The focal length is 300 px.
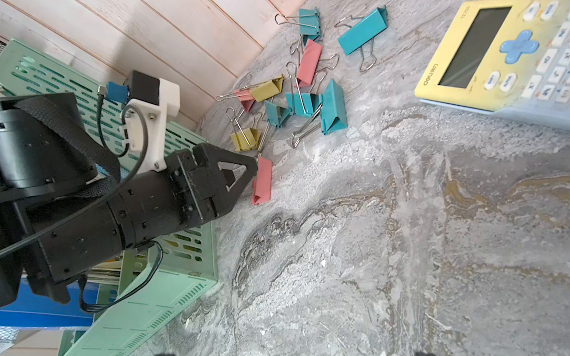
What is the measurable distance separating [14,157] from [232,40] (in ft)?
1.404

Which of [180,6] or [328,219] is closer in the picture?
[328,219]

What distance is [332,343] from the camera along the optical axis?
233mm

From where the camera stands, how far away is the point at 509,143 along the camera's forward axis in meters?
0.191

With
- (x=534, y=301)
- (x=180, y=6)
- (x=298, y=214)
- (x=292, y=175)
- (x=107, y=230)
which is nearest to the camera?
(x=534, y=301)

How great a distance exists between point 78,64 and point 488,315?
2.311ft

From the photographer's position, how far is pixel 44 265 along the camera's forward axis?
202 millimetres

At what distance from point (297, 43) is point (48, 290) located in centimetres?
39.2

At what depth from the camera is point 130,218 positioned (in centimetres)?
24.5

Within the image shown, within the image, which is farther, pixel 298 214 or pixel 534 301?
pixel 298 214

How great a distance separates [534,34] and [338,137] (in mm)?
167

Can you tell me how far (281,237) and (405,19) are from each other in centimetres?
24.3

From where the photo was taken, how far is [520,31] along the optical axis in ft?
0.655

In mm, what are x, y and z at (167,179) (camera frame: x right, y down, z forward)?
(-104, 2, 270)

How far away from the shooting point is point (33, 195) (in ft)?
0.659

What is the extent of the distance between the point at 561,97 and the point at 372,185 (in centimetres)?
13.3

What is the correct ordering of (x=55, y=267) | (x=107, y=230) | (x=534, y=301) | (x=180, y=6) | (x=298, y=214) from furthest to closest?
(x=180, y=6) → (x=298, y=214) → (x=107, y=230) → (x=55, y=267) → (x=534, y=301)

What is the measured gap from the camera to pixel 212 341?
0.350m

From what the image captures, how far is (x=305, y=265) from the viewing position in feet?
0.932

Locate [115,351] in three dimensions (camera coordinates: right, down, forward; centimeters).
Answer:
(-28.3, 27.3, 49.6)

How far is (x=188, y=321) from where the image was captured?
0.406m

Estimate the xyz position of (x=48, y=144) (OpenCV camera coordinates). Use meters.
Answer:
(-0.156, -0.019, 0.206)

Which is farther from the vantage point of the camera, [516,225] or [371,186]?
[371,186]
